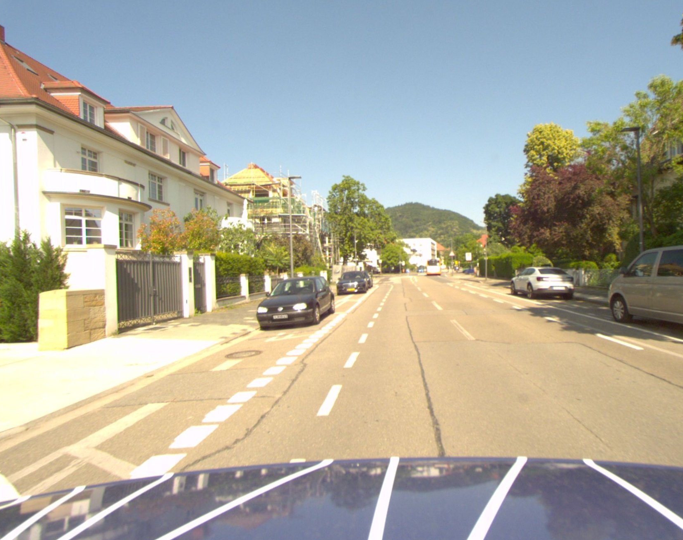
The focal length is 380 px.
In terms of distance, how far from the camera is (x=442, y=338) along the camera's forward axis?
8757 millimetres

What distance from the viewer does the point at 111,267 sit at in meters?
10.5

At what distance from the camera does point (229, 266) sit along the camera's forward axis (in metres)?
17.4

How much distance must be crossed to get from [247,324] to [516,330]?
8.36 m

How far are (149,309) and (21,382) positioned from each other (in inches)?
192

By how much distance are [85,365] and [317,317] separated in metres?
5.40

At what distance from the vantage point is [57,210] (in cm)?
1724

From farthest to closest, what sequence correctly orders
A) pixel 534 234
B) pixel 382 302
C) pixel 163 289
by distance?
pixel 534 234 → pixel 382 302 → pixel 163 289

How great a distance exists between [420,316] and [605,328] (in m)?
5.58

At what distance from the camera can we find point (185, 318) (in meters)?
13.7

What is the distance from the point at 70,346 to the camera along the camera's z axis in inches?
363

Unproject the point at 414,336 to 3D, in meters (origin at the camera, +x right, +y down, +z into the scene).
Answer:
(1.86, 1.65, 9.15)

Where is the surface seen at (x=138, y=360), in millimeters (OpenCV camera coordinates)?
(-4157, 1896, 8620)

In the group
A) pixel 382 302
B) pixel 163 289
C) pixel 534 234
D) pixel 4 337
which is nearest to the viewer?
pixel 4 337

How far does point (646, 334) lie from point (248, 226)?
29.2 metres

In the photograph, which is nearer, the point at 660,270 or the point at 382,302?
the point at 660,270

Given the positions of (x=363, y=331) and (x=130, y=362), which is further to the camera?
(x=363, y=331)

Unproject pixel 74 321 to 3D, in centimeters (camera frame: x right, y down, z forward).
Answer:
(-581, 115, 936)

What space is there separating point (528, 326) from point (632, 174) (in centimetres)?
901

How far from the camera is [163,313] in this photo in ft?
41.5

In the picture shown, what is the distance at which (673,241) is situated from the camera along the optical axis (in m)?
13.1

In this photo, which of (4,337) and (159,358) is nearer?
(159,358)

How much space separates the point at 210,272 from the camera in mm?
15298
